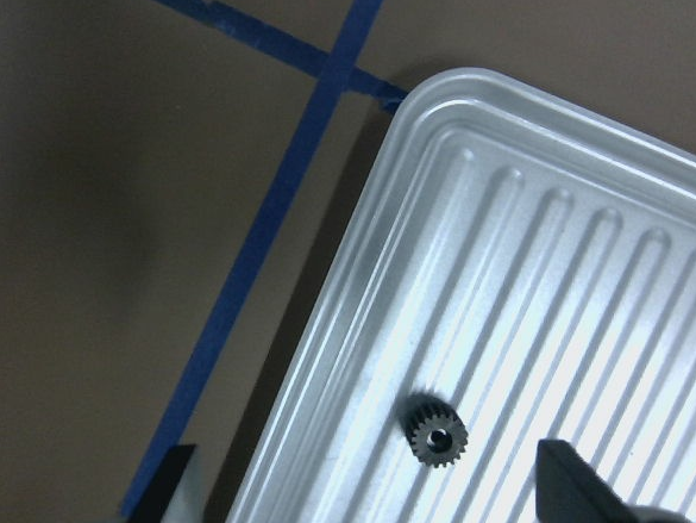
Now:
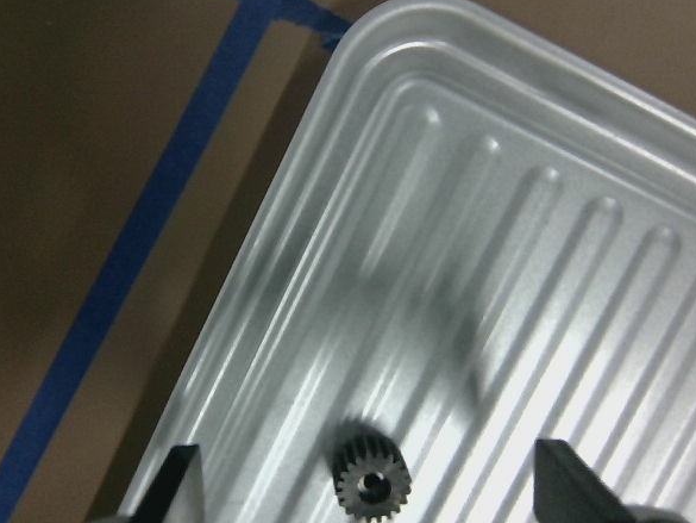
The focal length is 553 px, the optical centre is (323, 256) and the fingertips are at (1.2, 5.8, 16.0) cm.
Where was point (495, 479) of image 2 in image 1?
[532, 433]
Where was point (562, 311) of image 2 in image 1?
[578, 299]
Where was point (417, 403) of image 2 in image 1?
[468, 376]
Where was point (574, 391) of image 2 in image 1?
[592, 360]
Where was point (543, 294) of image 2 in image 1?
[562, 287]
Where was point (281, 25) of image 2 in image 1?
[349, 95]
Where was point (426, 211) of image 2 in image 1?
[468, 228]
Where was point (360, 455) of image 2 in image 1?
[427, 416]
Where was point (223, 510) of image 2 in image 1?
[323, 465]
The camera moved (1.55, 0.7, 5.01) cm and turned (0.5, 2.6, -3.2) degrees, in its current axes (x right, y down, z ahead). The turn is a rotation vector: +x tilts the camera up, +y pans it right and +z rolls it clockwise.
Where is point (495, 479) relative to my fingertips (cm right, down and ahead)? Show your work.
Same point in image 1: (532, 433)
Lens distortion: small
With the camera's turn undone = (532, 433) rotated by (-0.5, -2.6, 3.2) degrees = (494, 446)
Shift in y = 446 − 479 = -33 px
Pixels from centre = 446 − 256 = 190 px
Depth = (focal length × move down − pixels from centre × move ahead) ÷ shift = (553 × 0.7 − 190 × 5.01) ÷ (-33) = (387.1 − 951.9) ÷ (-33) = -564.8 ÷ (-33) = 17.1 cm
Right of the camera = (x − centre x) × depth ÷ focal length = (495 − 323) × 17.1 ÷ 553 = 5.3 cm
Down from the camera = (y − centre y) × depth ÷ focal length = (479 − 256) × 17.1 ÷ 553 = 6.9 cm
Offset = (right, down, depth) − fingertips = (5.3, 6.9, 17.1) − (1.2, 5.8, 16.0) = (4.1, 1.1, 1.1) cm
Between the fingers? maybe
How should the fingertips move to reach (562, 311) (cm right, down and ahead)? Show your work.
Same point in image 1: (578, 299)
Lens distortion: small
With the camera's turn undone = (578, 299) rotated by (-0.5, -2.6, 3.2) degrees = (546, 316)
Shift in x = 546 − 562 = -16 px
Pixels from centre = 546 − 323 = 223 px
Depth = (focal length × move right − pixels from centre × move ahead) ÷ shift = (553 × 1.55 − 223 × 5.01) ÷ (-16) = (857.15 − 1117.23) ÷ (-16) = -260.08 ÷ (-16) = 16.3 cm
Right of the camera = (x − centre x) × depth ÷ focal length = (562 − 323) × 16.3 ÷ 553 = 7.0 cm
Down from the camera = (y − centre y) × depth ÷ focal length = (311 − 256) × 16.3 ÷ 553 = 1.6 cm
Offset = (right, down, depth) − fingertips = (7.0, 1.6, 16.3) − (1.2, 5.8, 16.0) = (5.8, -4.2, 0.3) cm
Between the fingers? no
